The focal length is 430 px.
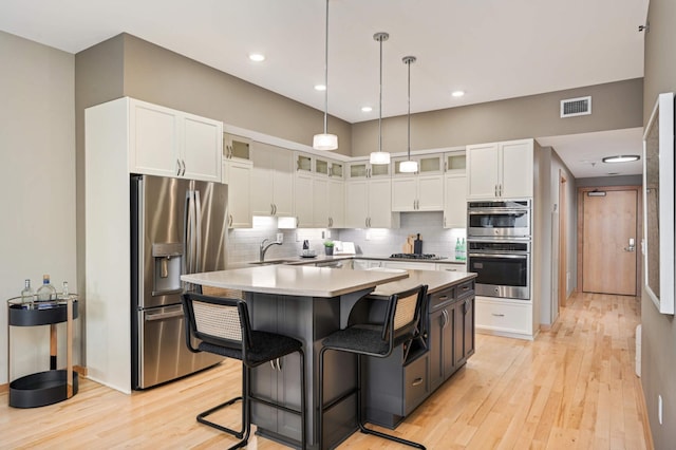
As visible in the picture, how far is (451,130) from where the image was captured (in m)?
5.69

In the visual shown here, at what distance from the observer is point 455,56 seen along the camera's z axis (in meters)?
3.97

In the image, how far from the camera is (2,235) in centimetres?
343

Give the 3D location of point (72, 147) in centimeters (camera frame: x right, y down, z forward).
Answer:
(-238, -69, 388)

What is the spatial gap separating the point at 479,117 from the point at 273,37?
119 inches

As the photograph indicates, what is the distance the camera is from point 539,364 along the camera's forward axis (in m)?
4.20

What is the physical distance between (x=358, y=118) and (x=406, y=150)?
87 centimetres

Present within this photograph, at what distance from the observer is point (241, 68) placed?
4285mm

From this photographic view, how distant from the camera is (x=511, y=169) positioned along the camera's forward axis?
515cm

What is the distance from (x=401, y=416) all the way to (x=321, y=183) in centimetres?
392

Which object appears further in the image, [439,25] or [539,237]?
[539,237]

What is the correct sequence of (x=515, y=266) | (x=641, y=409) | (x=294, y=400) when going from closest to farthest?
(x=294, y=400)
(x=641, y=409)
(x=515, y=266)

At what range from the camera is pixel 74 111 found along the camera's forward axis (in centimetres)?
390

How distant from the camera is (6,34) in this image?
345 cm

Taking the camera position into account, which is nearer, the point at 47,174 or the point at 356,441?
the point at 356,441

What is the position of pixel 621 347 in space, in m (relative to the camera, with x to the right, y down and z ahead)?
(3.16, 1.36, 4.82)

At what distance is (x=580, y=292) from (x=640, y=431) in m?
6.60

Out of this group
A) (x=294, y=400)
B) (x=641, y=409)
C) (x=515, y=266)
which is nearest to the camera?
(x=294, y=400)

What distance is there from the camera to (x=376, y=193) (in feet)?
21.1

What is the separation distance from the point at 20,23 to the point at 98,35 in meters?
0.52

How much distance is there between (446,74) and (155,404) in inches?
157

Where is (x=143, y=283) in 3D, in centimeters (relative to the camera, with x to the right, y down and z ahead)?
(-155, 47, 346)

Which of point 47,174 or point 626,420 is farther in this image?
point 47,174
